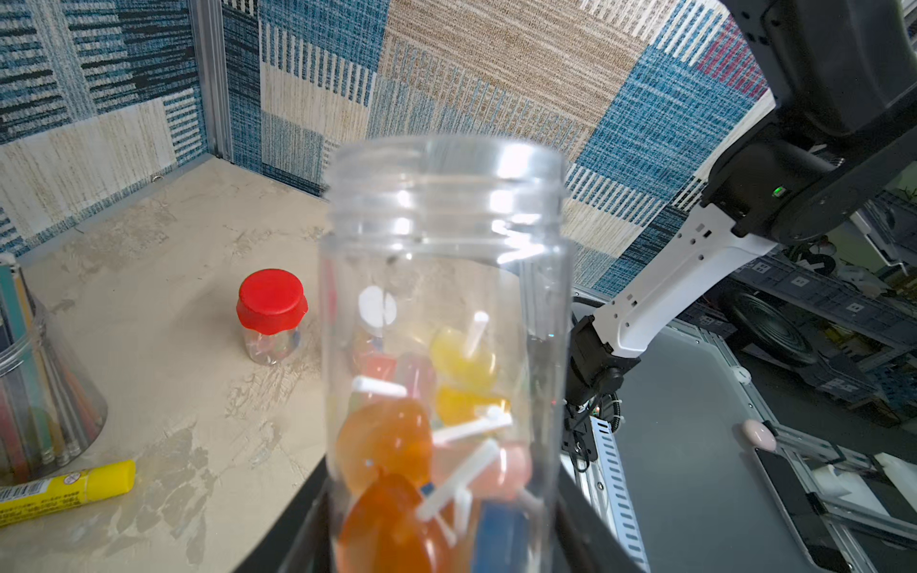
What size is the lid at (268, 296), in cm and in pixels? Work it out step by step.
Physical size ~ 7.0 cm
Endpoints: (261, 270), (278, 332)
Size in the image = sqrt((278 - 261)**2 + (332 - 270)**2) = 64 px
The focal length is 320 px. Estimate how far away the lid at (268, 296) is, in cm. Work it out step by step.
Depth = focal length * physical size / size in the image = 320 * 7.0 / 64 = 35.0 cm
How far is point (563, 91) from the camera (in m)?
0.534
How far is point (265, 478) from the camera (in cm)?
32.5
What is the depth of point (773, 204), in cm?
28.6
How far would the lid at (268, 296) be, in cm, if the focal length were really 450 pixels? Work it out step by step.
Depth = focal length * physical size / size in the image = 450 * 7.0 / 64 = 49.2 cm
